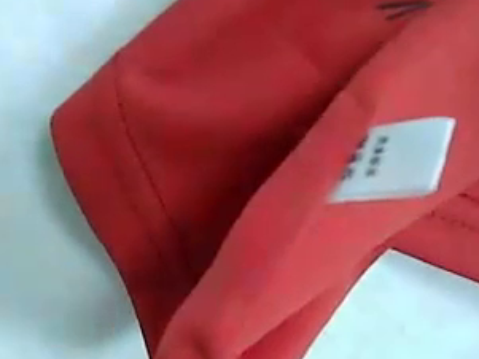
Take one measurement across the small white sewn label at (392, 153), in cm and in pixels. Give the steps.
Real span ≈ 1.4 cm
Edges: (390, 124), (395, 198)
Apparent span = sqrt((395 - 390)^2 + (198 - 124)^2) = 74 px
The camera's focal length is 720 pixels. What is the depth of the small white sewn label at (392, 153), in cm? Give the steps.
Distance = focal length * real span / apparent span = 720 * 1.4 / 74 = 13.6 cm
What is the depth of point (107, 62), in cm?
14.8
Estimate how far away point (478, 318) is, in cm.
19.3
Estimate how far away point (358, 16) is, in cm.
14.3
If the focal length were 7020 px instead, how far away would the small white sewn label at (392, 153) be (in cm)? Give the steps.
Distance = focal length * real span / apparent span = 7020 * 1.4 / 74 = 132.8 cm
